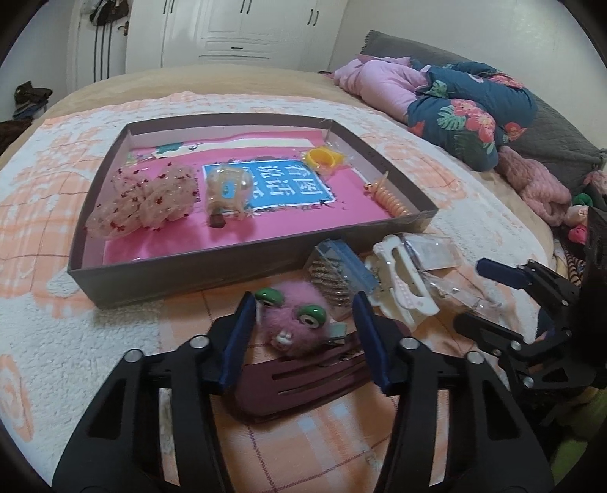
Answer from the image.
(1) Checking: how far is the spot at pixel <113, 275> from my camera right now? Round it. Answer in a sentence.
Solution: The depth of the spot at pixel <113, 275> is 9cm.
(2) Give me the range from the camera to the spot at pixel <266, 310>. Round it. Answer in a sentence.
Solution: From where the picture was taken, the spot at pixel <266, 310> is about 11cm away.
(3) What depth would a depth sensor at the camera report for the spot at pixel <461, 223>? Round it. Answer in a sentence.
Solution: Measured from the camera, the spot at pixel <461, 223> is 27cm away.
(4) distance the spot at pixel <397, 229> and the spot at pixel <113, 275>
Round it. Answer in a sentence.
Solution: distance from the spot at pixel <397, 229> to the spot at pixel <113, 275> is roughly 20cm
